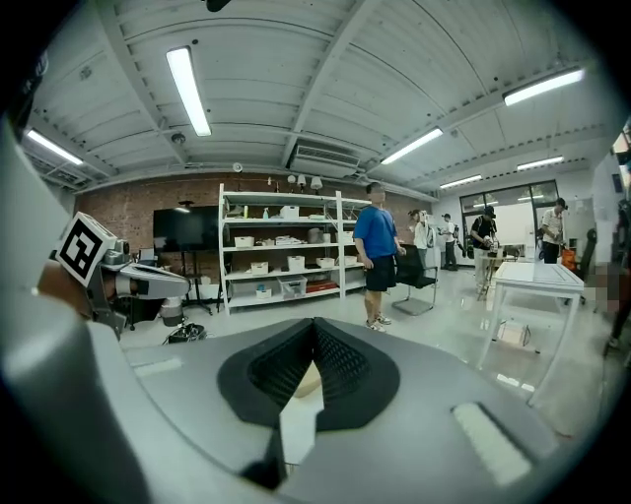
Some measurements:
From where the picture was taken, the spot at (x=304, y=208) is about 295.5 cm away.
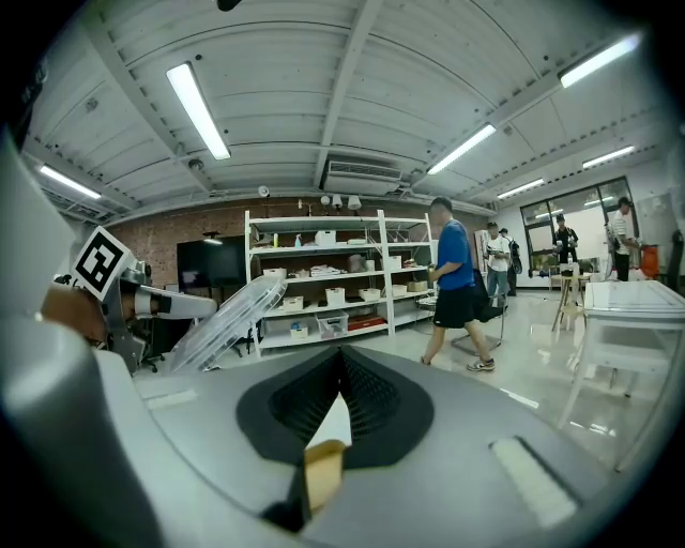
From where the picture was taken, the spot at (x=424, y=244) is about 255.9 cm away.
